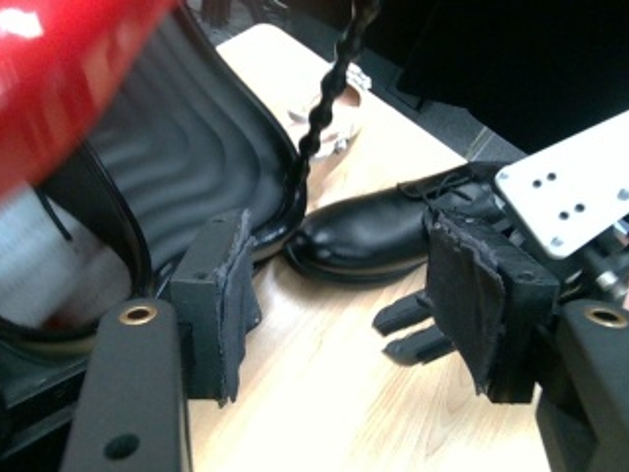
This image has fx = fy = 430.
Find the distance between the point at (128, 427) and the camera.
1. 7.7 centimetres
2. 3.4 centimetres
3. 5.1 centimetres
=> 3.
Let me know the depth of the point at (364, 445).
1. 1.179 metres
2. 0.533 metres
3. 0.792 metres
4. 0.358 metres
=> 4.
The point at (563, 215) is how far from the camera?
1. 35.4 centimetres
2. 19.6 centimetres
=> 2.
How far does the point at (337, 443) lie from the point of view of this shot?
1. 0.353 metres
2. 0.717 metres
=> 1.
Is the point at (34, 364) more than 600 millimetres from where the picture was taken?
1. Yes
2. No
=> 2.
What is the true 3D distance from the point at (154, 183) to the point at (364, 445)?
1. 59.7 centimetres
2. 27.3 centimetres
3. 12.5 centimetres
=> 2.
